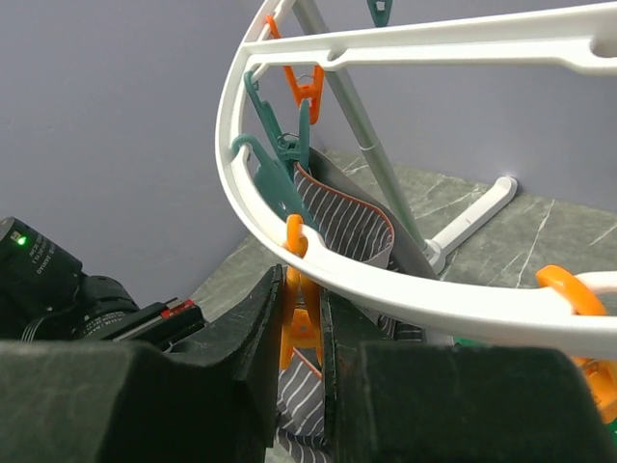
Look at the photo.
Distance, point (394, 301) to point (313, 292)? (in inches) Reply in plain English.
The straight-line distance between point (394, 301) and point (313, 292) is 1.3 in.
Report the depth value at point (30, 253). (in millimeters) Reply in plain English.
The camera is separated from point (30, 253) by 242 mm.
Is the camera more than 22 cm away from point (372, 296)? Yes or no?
no
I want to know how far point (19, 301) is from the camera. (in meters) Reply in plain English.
Looking through the camera, point (19, 301) is about 0.238 m away.
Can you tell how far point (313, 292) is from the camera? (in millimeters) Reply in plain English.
Relative to the camera, point (313, 292) sits at a depth of 126 mm.
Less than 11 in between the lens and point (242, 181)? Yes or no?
yes
